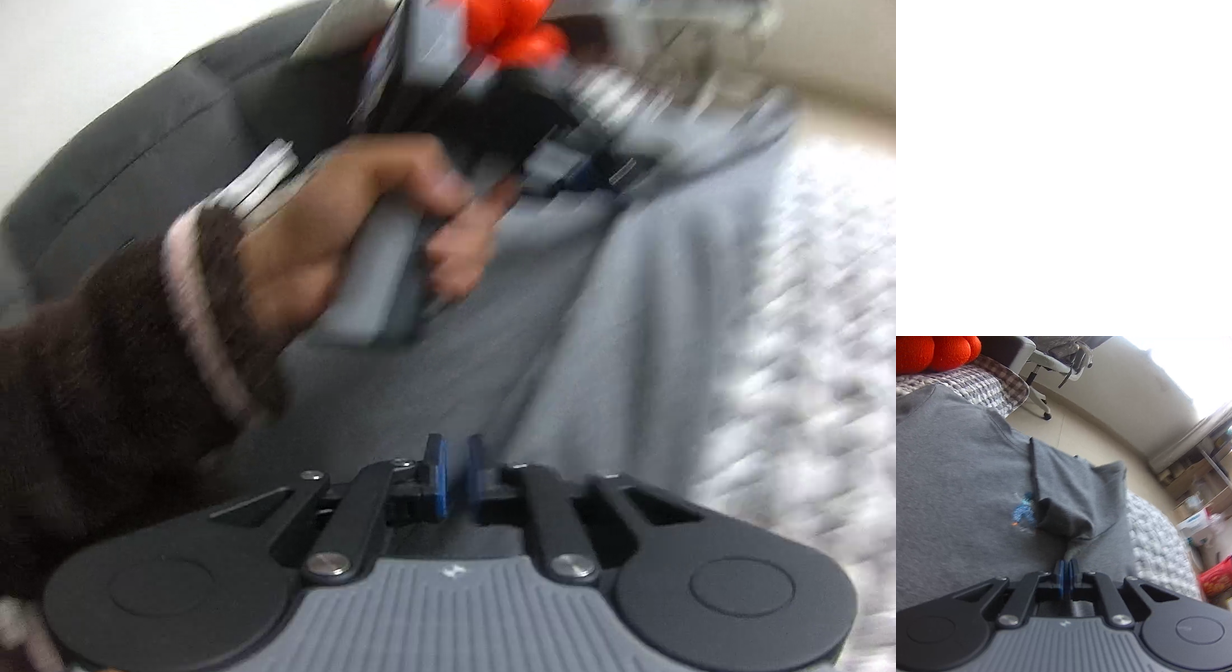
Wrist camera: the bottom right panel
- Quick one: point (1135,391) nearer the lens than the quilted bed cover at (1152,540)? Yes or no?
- no
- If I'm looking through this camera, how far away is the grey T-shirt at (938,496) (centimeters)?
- 13.5 cm
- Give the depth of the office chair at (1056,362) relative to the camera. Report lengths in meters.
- 1.006 m
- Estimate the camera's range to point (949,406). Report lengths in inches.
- 8.1 in
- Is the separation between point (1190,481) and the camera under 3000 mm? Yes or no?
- yes
